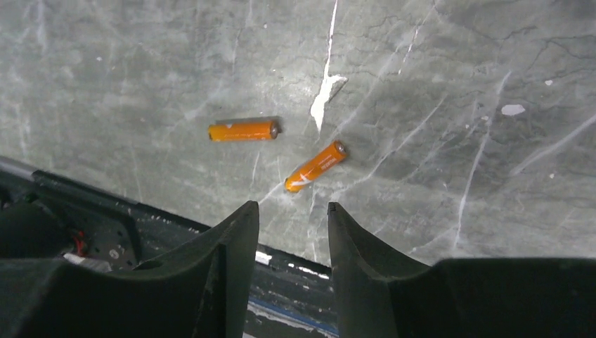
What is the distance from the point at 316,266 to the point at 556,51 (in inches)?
7.13

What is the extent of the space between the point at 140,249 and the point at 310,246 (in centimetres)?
17.5

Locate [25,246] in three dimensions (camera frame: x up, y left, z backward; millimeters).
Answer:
(-67, 236, -256)

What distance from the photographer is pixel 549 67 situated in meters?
0.120

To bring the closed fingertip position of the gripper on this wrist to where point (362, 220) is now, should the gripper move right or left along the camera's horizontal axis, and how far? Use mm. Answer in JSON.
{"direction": "right", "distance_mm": 42}

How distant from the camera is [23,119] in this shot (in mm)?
253

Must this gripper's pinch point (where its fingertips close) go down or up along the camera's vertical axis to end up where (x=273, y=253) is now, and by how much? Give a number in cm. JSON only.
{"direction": "down", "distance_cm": 4.6}

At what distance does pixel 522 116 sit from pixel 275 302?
22.3cm

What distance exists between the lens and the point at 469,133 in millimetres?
142

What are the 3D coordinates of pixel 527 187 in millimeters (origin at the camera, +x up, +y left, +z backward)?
(-10, -108, -145)

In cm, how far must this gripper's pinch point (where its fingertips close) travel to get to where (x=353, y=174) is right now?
4.4

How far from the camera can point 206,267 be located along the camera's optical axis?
0.235 feet

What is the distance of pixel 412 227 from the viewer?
0.584 feet

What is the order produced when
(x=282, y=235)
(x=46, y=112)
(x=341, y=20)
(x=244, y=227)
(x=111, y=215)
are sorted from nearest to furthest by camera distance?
(x=244, y=227) → (x=341, y=20) → (x=282, y=235) → (x=46, y=112) → (x=111, y=215)

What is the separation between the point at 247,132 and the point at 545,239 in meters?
0.167

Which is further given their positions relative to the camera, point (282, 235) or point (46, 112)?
point (46, 112)

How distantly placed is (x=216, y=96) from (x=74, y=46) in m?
0.105

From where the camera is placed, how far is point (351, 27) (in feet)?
0.447

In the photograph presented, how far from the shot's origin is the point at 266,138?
6.73 inches

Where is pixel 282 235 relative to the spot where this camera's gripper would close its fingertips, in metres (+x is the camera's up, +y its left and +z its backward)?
(-0.030, 0.009, -0.069)

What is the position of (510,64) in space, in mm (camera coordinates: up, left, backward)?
(42, -84, -123)

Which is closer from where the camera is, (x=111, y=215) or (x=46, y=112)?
(x=46, y=112)

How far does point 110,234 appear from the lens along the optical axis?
277 millimetres

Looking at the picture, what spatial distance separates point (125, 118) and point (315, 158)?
0.463 feet

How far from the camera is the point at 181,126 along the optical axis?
0.199m

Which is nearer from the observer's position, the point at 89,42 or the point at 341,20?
the point at 341,20

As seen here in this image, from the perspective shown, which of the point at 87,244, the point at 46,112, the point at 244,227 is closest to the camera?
the point at 244,227
